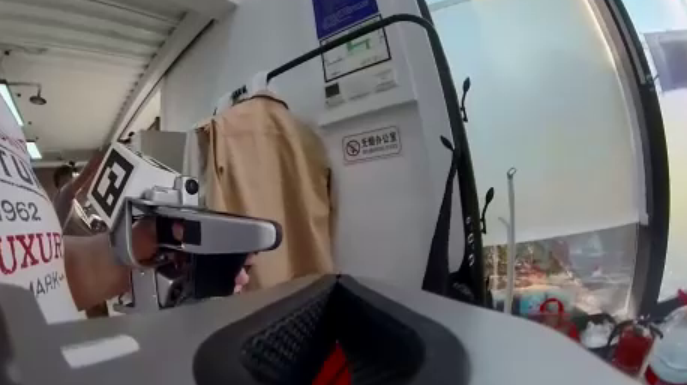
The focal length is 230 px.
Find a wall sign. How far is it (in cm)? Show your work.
Position in the image: (380, 144)
Edge pixels: (342, 149), (400, 140)
Span in pixels = sqrt((400 - 342)^2 + (149 - 140)^2) = 59 px
Actual span: about 24.6 cm
Depth = focal length * actual span / span in pixels = 230 * 24.6 / 59 = 95.9 cm
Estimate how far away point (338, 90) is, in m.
0.918
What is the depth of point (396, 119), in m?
0.850
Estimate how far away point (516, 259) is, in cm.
102.6
